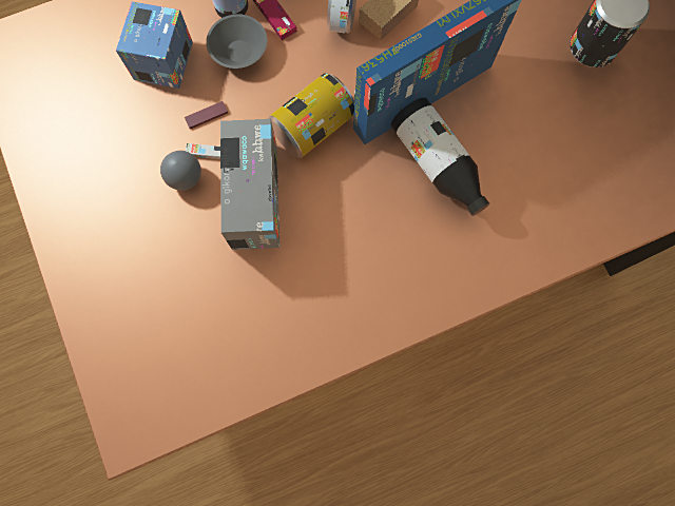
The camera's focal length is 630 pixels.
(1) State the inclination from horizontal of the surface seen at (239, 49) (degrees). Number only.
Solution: 0
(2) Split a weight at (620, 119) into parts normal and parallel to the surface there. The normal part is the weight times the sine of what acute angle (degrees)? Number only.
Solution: 90
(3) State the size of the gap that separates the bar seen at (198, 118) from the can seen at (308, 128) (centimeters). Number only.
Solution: 8
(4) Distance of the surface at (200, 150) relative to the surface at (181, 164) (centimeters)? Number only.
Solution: 6
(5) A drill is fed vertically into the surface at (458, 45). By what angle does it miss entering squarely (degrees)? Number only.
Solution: 90
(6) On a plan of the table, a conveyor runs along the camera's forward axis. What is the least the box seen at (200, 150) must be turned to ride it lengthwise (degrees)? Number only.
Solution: 85
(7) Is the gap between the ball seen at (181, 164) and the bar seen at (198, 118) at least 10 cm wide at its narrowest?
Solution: No
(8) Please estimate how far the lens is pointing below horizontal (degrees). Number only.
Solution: 76
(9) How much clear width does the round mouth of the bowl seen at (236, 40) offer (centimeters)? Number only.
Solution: 8
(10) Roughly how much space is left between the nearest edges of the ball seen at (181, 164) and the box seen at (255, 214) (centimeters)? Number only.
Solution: 4
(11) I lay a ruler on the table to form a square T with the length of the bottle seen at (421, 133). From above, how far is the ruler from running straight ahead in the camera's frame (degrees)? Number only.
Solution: 57
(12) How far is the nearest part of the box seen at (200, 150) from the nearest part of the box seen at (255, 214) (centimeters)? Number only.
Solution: 1
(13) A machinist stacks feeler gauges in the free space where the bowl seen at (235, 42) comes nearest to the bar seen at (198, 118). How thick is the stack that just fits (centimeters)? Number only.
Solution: 5
